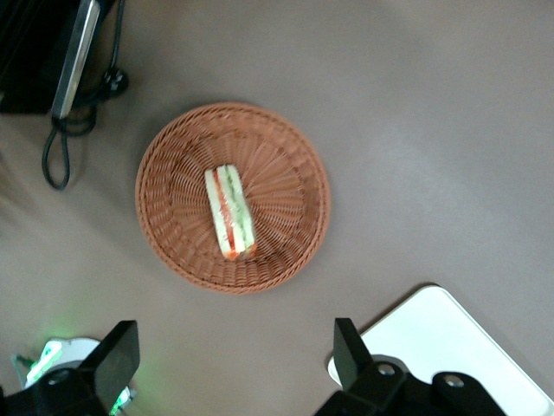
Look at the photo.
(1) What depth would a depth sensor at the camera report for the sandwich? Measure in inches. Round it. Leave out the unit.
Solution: 19
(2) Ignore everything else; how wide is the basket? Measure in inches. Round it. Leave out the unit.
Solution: 11
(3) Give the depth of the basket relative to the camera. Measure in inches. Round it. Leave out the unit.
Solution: 20
